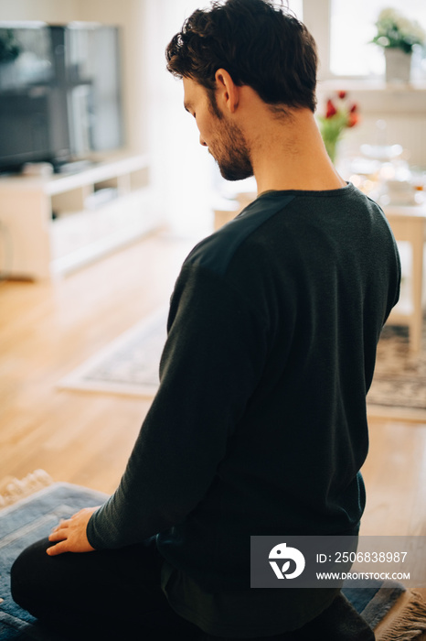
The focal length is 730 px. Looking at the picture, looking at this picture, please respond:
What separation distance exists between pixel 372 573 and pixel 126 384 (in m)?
1.30

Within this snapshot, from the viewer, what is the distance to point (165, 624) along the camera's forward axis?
45.4 inches

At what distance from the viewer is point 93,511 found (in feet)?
3.87

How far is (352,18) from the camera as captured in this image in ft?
17.0

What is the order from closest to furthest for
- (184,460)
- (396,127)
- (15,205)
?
1. (184,460)
2. (15,205)
3. (396,127)

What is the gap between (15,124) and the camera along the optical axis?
422 centimetres

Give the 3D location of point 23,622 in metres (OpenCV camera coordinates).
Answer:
(-0.38, 0.60, 1.45)

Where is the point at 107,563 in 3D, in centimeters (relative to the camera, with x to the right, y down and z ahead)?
(-17, 39, 117)

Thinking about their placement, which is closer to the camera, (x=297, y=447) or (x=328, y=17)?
(x=297, y=447)

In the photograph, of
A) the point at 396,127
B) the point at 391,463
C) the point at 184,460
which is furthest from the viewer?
the point at 396,127

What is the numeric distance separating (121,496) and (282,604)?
0.28 m

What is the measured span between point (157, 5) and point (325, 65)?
130cm

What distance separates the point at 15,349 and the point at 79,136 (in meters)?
2.16

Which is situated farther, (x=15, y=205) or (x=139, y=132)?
(x=139, y=132)

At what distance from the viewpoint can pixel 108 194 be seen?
4.78 meters

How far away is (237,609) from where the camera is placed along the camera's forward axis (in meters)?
1.03

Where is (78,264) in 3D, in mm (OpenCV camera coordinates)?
(-812, -339, 4410)

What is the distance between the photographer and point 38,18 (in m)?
4.87

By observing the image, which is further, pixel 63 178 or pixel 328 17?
pixel 328 17

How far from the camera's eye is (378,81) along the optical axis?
528 cm

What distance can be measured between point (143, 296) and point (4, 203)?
37.5 inches

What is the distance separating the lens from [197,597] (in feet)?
3.47

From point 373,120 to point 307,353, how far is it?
15.3ft
